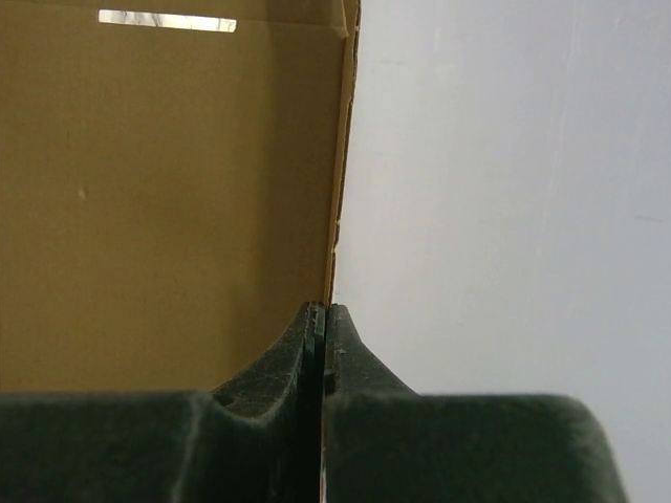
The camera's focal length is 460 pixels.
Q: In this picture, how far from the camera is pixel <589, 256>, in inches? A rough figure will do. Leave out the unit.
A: 18
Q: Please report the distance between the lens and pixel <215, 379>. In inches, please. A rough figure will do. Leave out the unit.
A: 8
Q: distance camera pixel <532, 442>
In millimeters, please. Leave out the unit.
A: 31
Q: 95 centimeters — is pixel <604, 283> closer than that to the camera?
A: Yes.
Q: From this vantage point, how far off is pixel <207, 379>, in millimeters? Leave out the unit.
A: 197
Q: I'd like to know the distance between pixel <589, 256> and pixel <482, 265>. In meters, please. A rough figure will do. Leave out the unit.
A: 0.11
